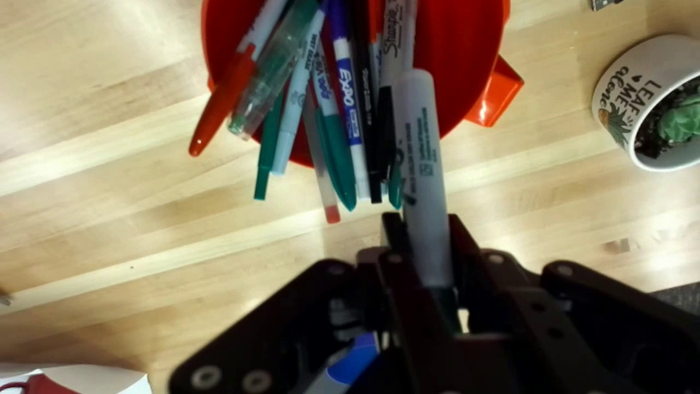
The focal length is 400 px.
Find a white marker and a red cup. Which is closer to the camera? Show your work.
White marker: pixel (414, 88), depth ≈ 16.4 cm
Red cup: pixel (477, 81), depth ≈ 20.7 cm
Comparison: 16.4 < 20.7
Closer: white marker
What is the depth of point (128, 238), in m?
0.364
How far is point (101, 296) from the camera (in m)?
0.418
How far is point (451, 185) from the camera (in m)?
0.353
